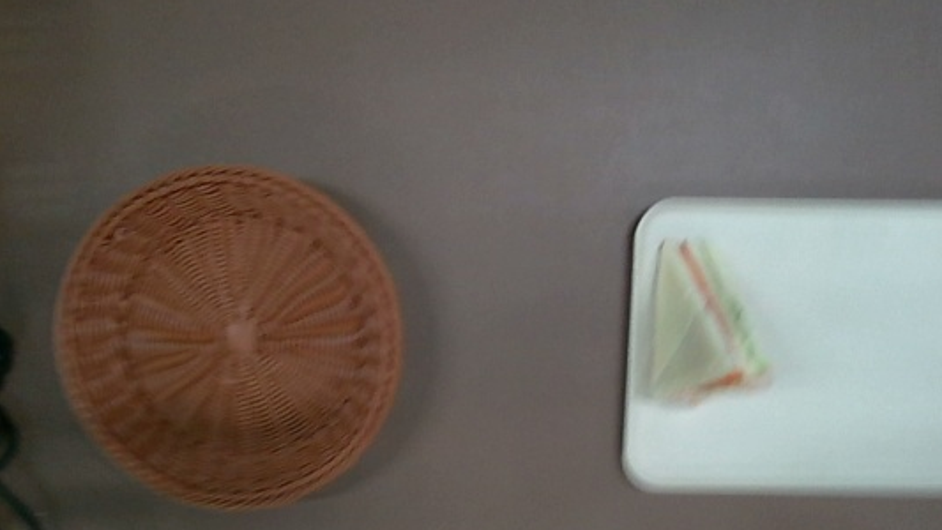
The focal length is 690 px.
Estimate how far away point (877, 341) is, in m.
0.63
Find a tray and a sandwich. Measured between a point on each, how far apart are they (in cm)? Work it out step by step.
Tray: pixel (895, 357), depth ≈ 62.8 cm
Sandwich: pixel (700, 322), depth ≈ 62.4 cm
Difference across the image ≈ 18.5 cm
Depth difference = 62.8 − 62.4 = 0.4 cm
Straight-line distance = √(difference across the image² + depth difference²) = √(18.5² + 0.4²) = 18.5 cm
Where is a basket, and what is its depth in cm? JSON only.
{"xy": [230, 336], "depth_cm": 61.7}
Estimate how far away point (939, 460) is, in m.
0.64
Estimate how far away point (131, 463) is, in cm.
58.4
